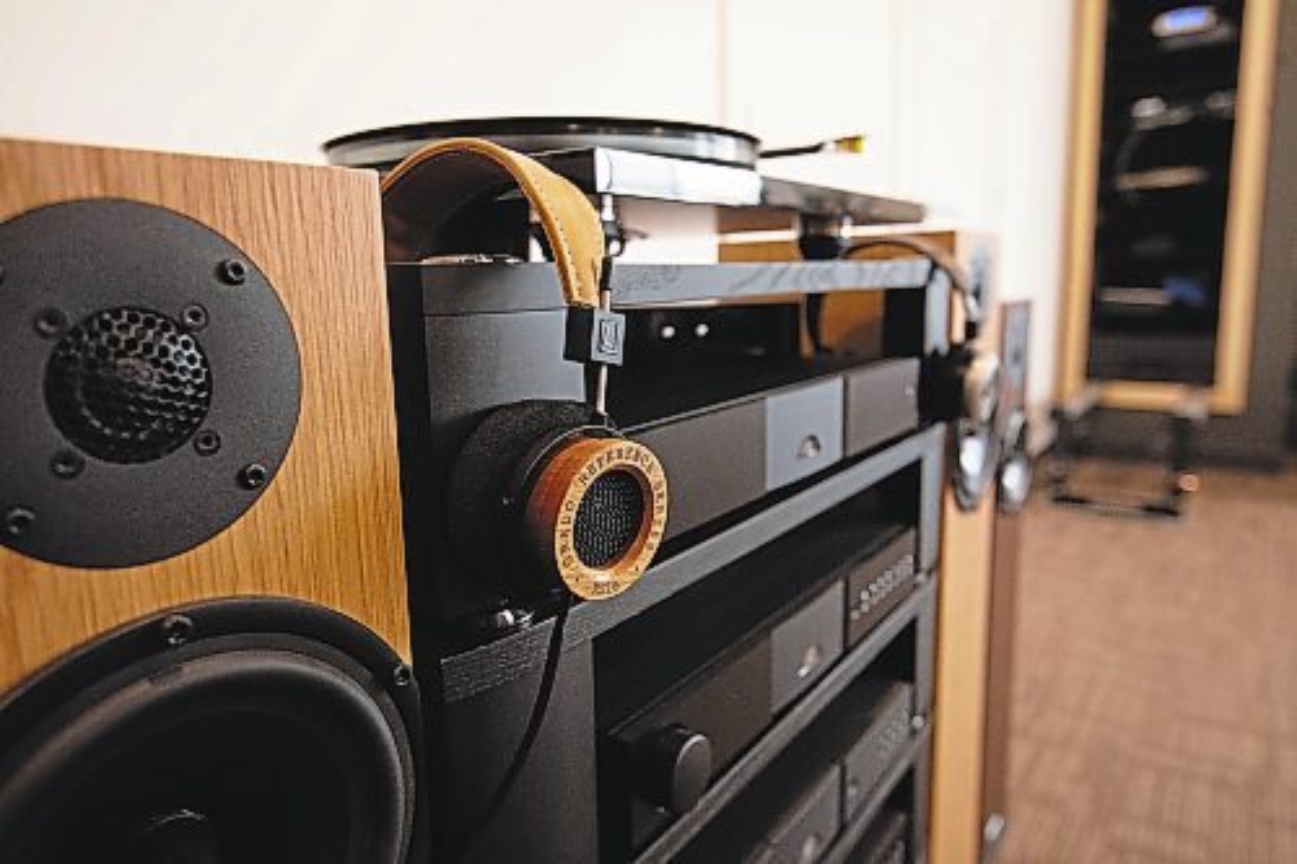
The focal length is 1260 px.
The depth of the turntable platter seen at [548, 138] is 75 cm.
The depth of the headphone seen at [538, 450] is 58 cm.
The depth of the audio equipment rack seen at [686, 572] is 76 cm.
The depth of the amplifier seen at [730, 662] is 81 cm.
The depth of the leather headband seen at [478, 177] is 66 cm.
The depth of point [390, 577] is 56 cm.
